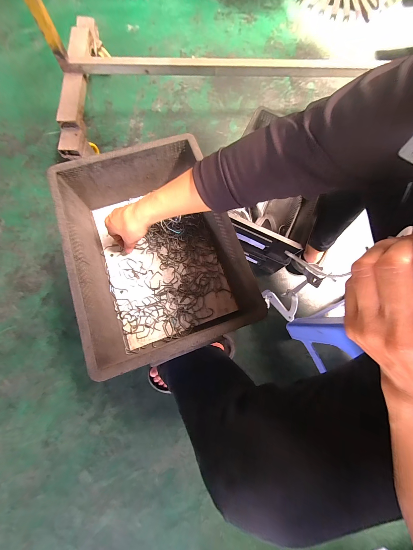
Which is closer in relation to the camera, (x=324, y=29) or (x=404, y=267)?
(x=404, y=267)

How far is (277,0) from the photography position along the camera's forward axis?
101.0cm

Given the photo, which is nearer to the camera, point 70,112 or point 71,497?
point 71,497

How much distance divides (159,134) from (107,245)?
0.628m

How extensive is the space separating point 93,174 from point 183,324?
0.306 m

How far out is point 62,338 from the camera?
64.2 centimetres

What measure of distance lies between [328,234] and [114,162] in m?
0.519

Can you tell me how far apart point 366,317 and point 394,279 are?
32mm

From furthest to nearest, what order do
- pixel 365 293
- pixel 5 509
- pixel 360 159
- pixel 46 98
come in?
pixel 46 98, pixel 5 509, pixel 360 159, pixel 365 293

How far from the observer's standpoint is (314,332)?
21.08 inches

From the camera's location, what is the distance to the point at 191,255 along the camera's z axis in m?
0.436

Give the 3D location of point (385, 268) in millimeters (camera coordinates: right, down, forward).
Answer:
(99, -4, 119)

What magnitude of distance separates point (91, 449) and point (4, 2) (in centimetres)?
177.9

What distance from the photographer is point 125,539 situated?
0.525m

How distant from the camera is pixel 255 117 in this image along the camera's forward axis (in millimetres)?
583

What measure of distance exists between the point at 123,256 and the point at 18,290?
1.580 feet

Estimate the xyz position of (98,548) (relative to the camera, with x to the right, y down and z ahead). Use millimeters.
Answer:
(-260, 657, 519)

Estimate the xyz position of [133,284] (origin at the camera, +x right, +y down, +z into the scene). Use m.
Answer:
(-0.139, 0.018, 0.416)

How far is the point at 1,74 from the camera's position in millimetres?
891

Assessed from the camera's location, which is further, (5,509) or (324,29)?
(324,29)

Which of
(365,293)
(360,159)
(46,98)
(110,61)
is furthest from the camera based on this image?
(46,98)

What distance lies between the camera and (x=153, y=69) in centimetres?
67.6

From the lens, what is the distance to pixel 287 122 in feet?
0.657
